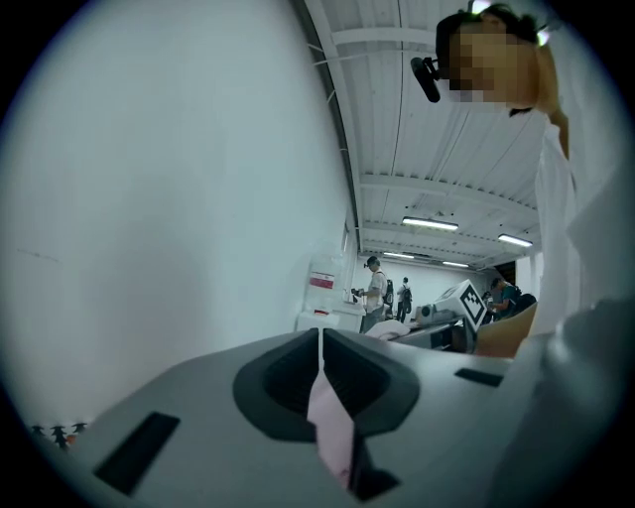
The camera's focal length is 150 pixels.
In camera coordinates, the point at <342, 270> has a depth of 1.155 m.
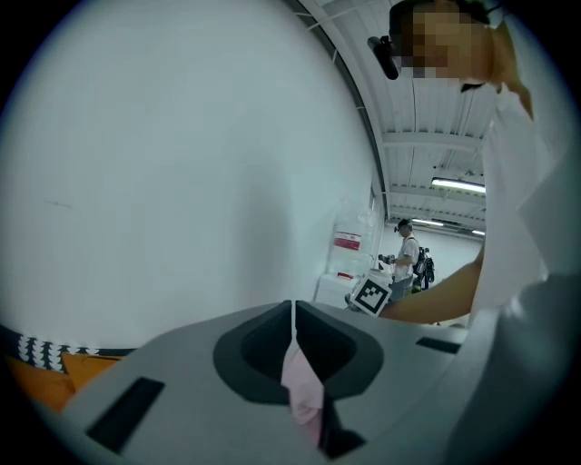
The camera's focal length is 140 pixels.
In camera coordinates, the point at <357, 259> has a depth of 0.843 m.
